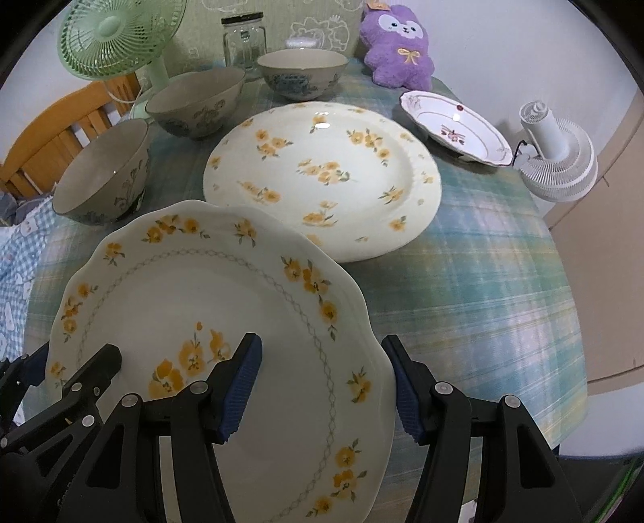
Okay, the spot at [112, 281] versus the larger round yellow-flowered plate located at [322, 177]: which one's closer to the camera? It's the spot at [112, 281].
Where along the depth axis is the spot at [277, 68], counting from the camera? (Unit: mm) Looks like 214 millimeters.
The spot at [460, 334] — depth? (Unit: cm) Its depth is about 17 centimeters.
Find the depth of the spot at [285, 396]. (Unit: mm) Looks like 110 millimeters.
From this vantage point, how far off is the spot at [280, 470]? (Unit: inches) The camera is 4 inches from the spot at [280, 470].
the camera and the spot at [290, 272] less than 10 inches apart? Yep.
